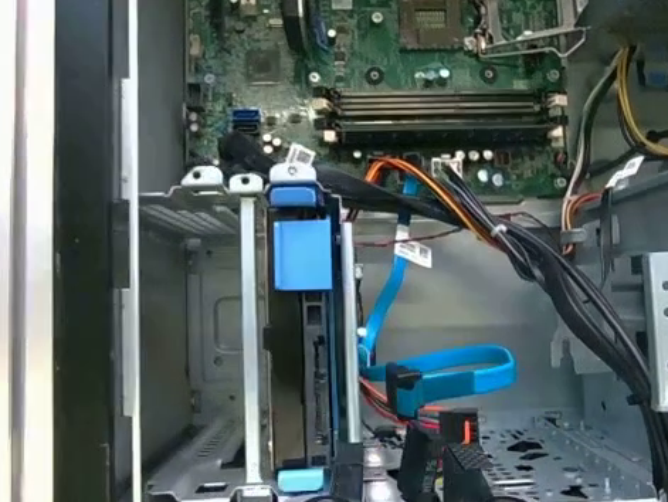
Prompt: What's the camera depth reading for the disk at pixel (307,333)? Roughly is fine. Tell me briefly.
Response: Close to 22 cm.

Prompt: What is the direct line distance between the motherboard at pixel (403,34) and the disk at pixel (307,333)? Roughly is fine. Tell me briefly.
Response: About 23 cm, straight-line.

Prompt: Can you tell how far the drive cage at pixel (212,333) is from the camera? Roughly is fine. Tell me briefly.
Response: Close to 37 cm.

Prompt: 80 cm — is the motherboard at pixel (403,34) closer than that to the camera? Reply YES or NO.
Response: YES

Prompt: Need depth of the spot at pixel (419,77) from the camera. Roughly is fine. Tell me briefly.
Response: Close to 36 cm.

